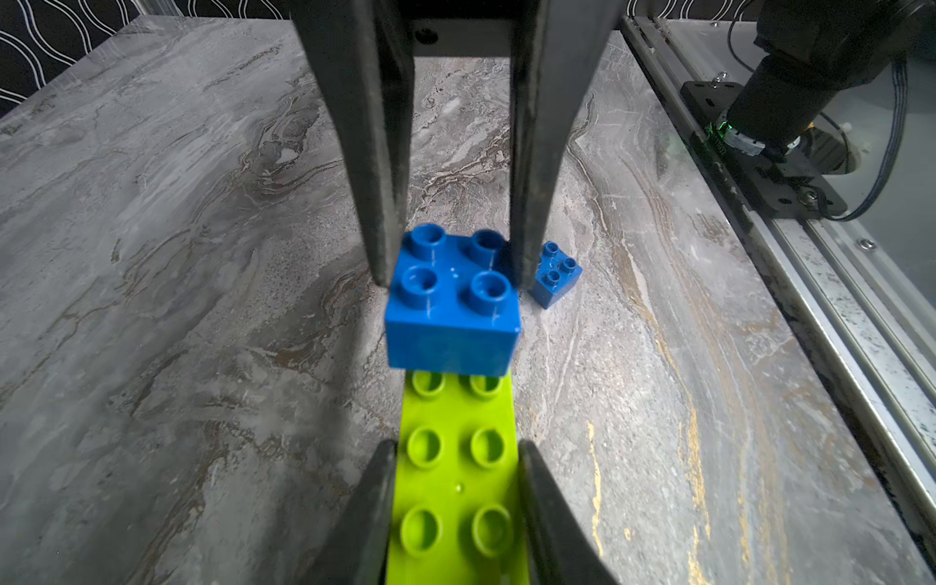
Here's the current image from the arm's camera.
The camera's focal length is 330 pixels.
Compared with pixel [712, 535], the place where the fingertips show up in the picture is higher.
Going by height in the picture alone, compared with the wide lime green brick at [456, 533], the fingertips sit higher.
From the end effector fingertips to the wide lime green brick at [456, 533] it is 2.1cm.
